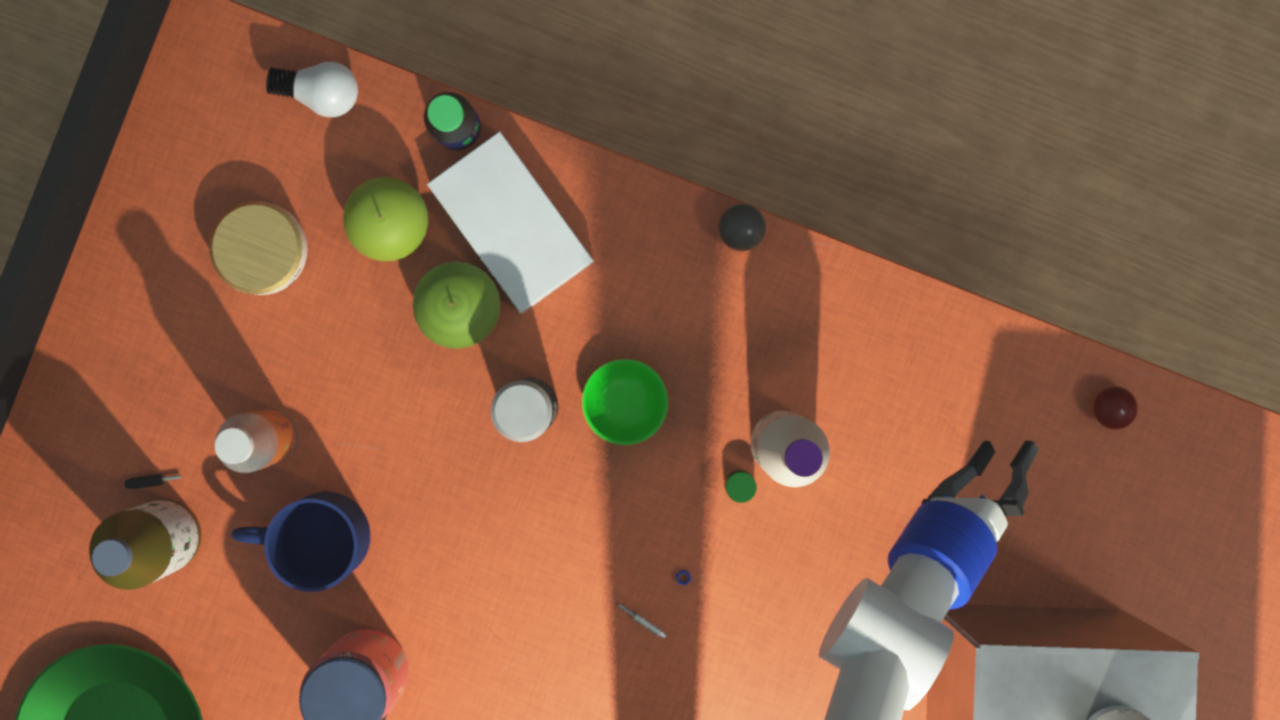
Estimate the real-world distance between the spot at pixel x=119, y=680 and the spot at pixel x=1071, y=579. 0.89 metres
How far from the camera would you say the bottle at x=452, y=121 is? 1.66 metres
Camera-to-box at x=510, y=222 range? 1.73 metres
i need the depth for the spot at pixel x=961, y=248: 2.64 metres
